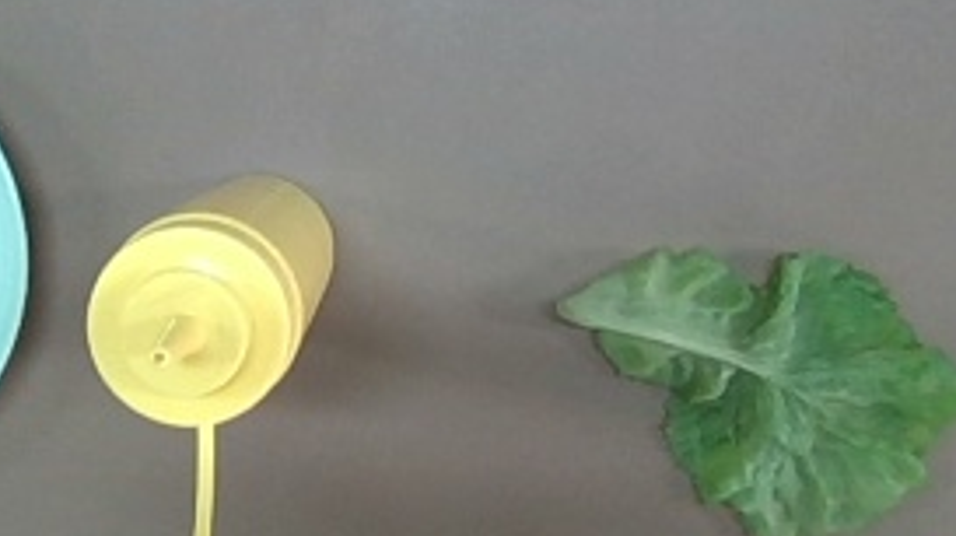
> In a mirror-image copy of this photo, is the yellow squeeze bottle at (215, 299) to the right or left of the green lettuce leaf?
right
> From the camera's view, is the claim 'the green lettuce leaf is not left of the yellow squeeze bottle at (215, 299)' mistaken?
no
